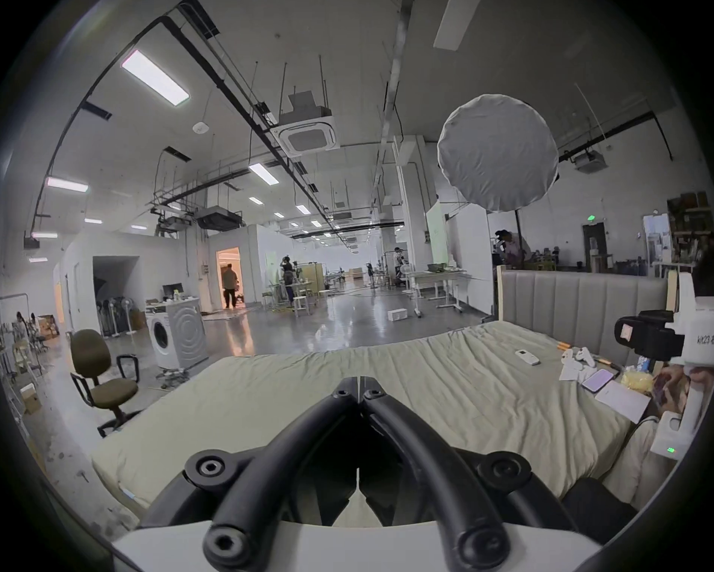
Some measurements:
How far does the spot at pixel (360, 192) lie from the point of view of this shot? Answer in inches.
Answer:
Roughly 335.6 inches.
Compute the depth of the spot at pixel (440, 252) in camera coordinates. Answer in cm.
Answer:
Roughly 427.5 centimetres.
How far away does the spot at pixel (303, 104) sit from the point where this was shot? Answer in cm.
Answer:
Roughly 390.2 centimetres.
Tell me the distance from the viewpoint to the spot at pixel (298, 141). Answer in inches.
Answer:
Roughly 119.7 inches.
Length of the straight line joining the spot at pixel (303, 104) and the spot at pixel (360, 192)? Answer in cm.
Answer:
Roughly 486.5 centimetres.
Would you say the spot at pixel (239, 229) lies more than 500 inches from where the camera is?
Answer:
No.
